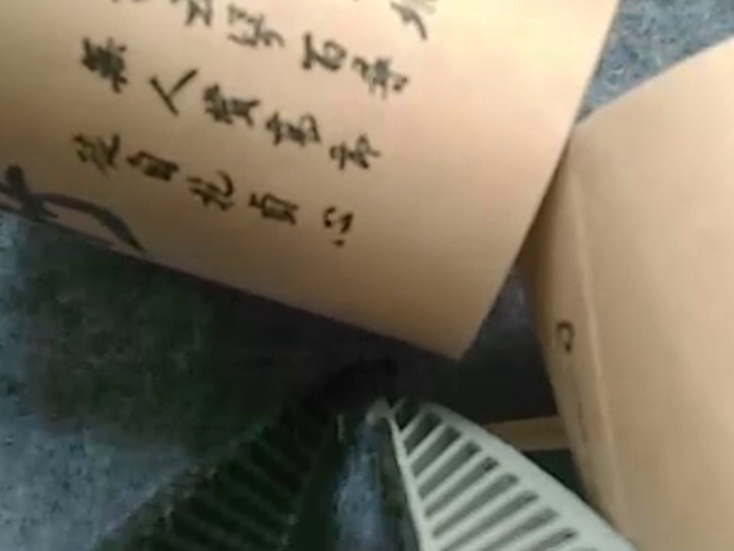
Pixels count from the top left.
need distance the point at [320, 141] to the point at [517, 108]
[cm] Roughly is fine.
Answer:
2
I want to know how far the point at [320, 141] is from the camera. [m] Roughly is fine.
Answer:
0.08
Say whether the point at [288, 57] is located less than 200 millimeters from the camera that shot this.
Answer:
yep
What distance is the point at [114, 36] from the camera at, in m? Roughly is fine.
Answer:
0.08
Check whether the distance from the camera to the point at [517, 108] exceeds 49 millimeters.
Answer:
yep
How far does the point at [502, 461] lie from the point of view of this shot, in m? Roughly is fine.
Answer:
0.10
